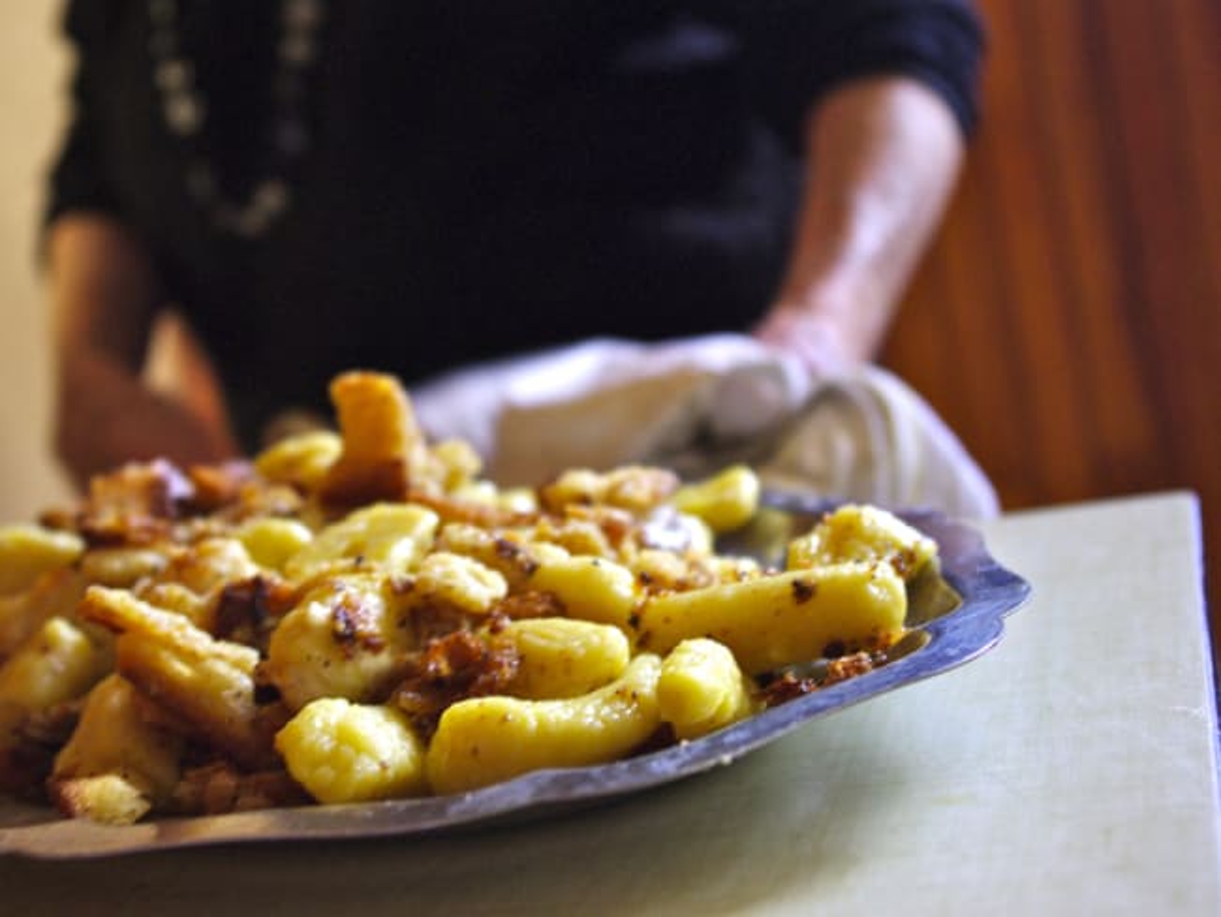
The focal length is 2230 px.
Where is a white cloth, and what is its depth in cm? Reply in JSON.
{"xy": [705, 419], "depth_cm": 125.6}
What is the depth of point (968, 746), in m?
0.862
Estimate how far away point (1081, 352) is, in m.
1.757
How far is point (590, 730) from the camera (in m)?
0.836
